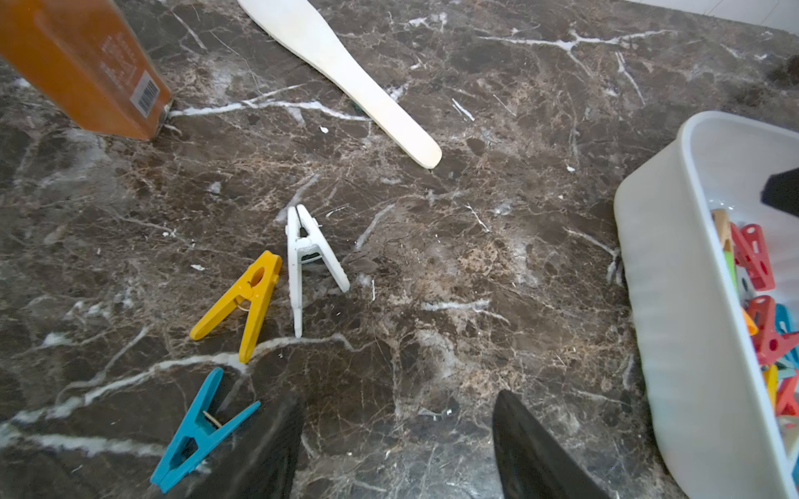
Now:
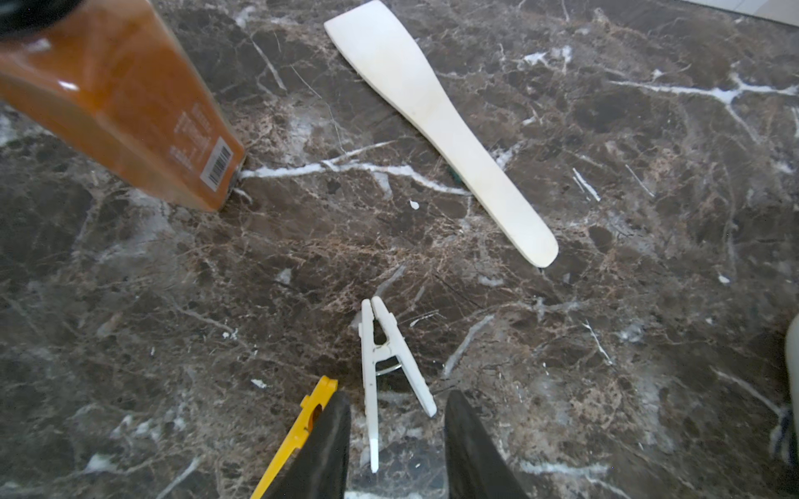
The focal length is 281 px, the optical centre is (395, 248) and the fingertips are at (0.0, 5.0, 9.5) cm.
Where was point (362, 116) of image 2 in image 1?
[275, 66]
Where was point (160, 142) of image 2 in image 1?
[90, 54]
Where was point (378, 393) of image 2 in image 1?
[302, 267]
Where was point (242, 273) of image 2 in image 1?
[177, 187]
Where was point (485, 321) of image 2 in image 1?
[387, 209]
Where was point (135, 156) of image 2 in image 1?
[69, 61]
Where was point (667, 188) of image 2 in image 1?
[525, 109]
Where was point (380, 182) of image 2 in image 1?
[294, 114]
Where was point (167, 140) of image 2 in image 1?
[97, 55]
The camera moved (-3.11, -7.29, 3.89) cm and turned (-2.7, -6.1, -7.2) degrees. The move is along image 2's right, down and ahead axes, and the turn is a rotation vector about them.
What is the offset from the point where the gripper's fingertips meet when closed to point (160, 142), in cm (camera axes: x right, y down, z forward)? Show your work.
Same point in image 1: (90, 54)
Lens distortion: small
Corrected for the turn = (90, 54) rotated by (2.7, 6.1, 7.2) degrees = (164, 21)
Shift in y = 21 - 142 = -121 px
Pixels from centre = 21 - 248 = -227 px
Depth = (focal length * move down - pixels from centre * move ahead) / shift = (281 * (-7.29) - (-227) * 3.89) / (-121) = (-2048.49 - (-883.03)) / (-121) = -1165.46 / (-121) = 9.6 cm
Right of the camera: about -8.1 cm
Down from the camera: about -3.4 cm
From the fingertips = (right, down, depth) - fingertips = (-8.1, -3.4, 9.6) - (0.0, 5.0, 9.5) = (-8.1, -8.4, 0.1) cm
Is that point where the fingertips would close? no
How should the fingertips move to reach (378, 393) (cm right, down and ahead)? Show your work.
Same point in image 1: (302, 267)
Lens distortion: small
Corrected for the turn = (302, 267) rotated by (2.7, 6.1, 7.2) degrees = (333, 244)
Shift in y = 244 - 393 = -149 px
Pixels from centre = 244 - 248 = -4 px
Depth = (focal length * move down - pixels from centre * move ahead) / shift = (281 * (-7.29) - (-4) * 3.89) / (-149) = (-2048.49 - (-15.56)) / (-149) = -2032.93 / (-149) = 13.6 cm
Right of the camera: about -0.9 cm
Down from the camera: about 6.6 cm
From the fingertips = (right, down, depth) - fingertips = (-0.9, 6.6, 13.6) - (0.0, 5.0, 9.5) = (-0.9, 1.6, 4.1) cm
Is that point where the fingertips would close? no
